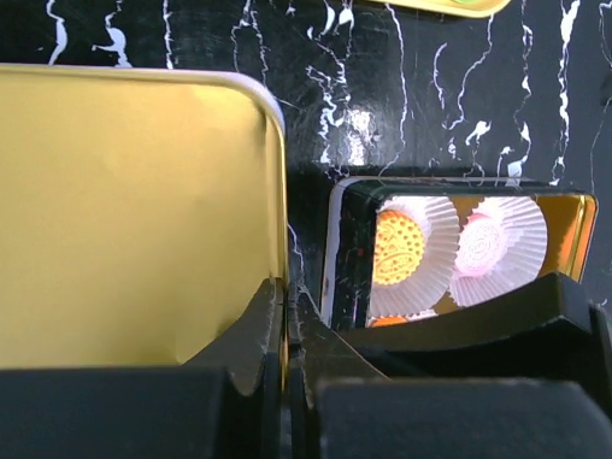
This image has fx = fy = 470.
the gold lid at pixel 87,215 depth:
5.8 inches
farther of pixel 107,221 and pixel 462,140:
Pixel 462,140
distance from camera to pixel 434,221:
12.4 inches
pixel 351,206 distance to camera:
10.7 inches
